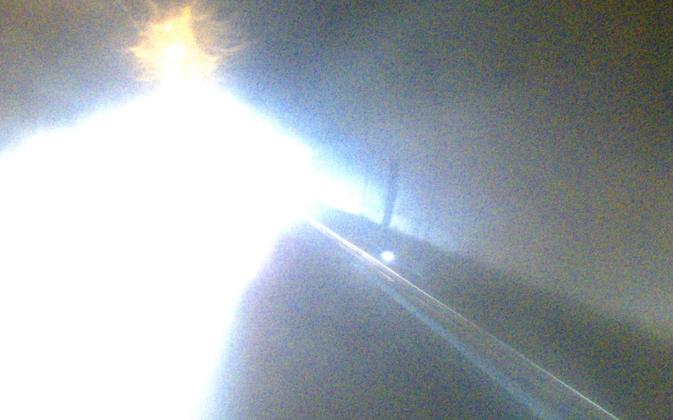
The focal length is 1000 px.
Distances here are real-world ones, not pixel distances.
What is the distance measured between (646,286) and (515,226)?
4.54 metres

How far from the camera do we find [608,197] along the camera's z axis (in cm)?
1034

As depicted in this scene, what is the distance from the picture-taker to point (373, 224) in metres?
25.1

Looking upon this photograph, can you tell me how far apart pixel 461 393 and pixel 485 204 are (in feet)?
27.4

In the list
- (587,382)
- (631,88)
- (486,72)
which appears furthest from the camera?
(486,72)

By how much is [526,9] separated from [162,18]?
541 inches

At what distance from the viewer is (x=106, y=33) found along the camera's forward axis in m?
26.7

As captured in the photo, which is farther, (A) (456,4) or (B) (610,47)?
(A) (456,4)

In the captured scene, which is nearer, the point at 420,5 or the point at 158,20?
the point at 420,5

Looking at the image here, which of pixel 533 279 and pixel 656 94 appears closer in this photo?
pixel 656 94

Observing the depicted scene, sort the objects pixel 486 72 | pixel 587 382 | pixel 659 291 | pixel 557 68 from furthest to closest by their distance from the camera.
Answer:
pixel 486 72 > pixel 557 68 > pixel 659 291 > pixel 587 382

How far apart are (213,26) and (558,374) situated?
21.1m

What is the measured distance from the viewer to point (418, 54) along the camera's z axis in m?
20.2

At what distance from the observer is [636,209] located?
9565 millimetres

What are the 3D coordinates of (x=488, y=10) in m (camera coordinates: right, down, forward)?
(2.10, -2.64, 13.95)

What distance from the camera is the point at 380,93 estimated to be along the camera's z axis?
2573 cm

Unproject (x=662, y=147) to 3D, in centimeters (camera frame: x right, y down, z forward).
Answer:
(290, -54, 914)

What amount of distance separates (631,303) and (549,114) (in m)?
3.31

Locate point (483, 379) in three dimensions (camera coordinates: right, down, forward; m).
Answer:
(1.09, 1.21, 7.65)

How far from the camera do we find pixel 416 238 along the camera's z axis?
19.9 m

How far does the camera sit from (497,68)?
14524mm

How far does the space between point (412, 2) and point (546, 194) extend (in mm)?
7384

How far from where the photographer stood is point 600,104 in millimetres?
10706
